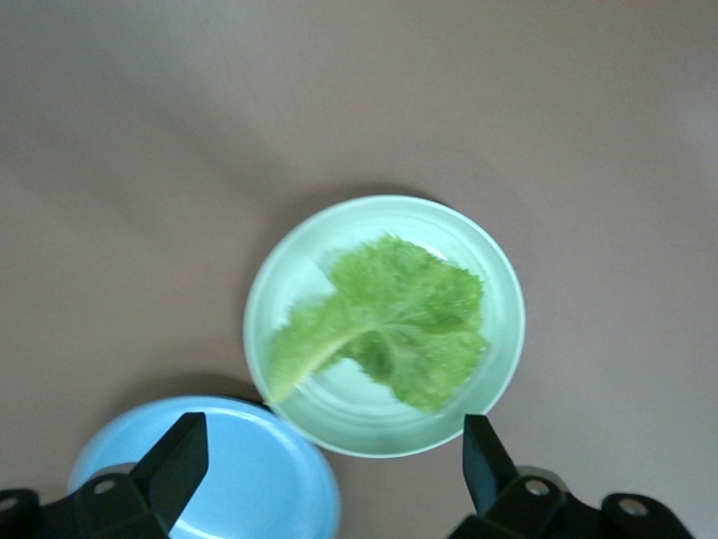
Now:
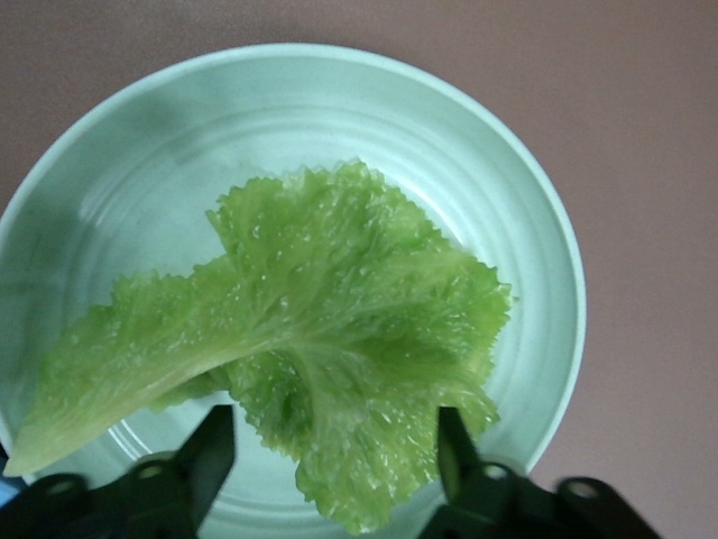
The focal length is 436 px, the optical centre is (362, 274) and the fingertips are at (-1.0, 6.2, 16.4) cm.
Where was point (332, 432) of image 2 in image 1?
[403, 364]
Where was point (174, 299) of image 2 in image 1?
[318, 317]
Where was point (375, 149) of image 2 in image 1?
[395, 227]
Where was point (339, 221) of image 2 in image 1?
[385, 265]
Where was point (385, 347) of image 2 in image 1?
[421, 320]
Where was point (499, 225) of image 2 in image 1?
[465, 247]
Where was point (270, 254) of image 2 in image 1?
[357, 288]
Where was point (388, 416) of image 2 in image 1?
[431, 354]
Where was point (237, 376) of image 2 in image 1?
[353, 348]
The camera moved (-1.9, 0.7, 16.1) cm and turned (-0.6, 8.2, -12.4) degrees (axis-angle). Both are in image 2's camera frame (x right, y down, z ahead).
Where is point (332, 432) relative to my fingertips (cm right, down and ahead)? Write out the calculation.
Same point in image 1: (403, 364)
Lens distortion: small
Corrected for the turn = (403, 364) rotated by (0.6, -8.2, 12.4) degrees = (321, 359)
Disparity in y = 359 - 432 = -73 px
Pixels from centre = 359 - 274 = 85 px
Depth = (focal length * move down - pixels from centre * move ahead) / disparity = (436 * 0.7 - 85 * 16.1) / (-73) = (305.2 - 1368.5) / (-73) = -1063.3 / (-73) = 14.6 cm
Right of the camera = (x - centre x) * depth / focal length = (332 - 362) * 14.6 / 436 = -1.0 cm
Down from the camera = (y - centre y) * depth / focal length = (432 - 274) * 14.6 / 436 = 5.3 cm
Offset = (right, down, depth) - fingertips = (-1.0, 5.3, 14.6) - (-1.0, 6.2, 16.4) = (0.0, -0.9, -1.8) cm
Between the fingers? maybe
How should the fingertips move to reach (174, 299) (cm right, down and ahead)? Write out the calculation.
Same point in image 1: (318, 317)
Lens distortion: small
Corrected for the turn = (318, 317) rotated by (0.6, -8.2, 12.4) degrees = (246, 296)
Disparity in x = 246 - 174 = 72 px
Pixels from centre = 246 - 362 = -116 px
Depth = (focal length * move right - pixels from centre * move ahead) / disparity = (436 * (-1.9) - (-116) * 16.1) / 72 = (-828.4 - (-1867.6)) / 72 = 1039.2 / 72 = 14.4 cm
Right of the camera = (x - centre x) * depth / focal length = (174 - 362) * 14.4 / 436 = -6.2 cm
Down from the camera = (y - centre y) * depth / focal length = (299 - 274) * 14.4 / 436 = 0.8 cm
Offset = (right, down, depth) - fingertips = (-6.2, 0.8, 14.4) - (-1.0, 6.2, 16.4) = (-5.2, -5.4, -2.0) cm
Between the fingers? no
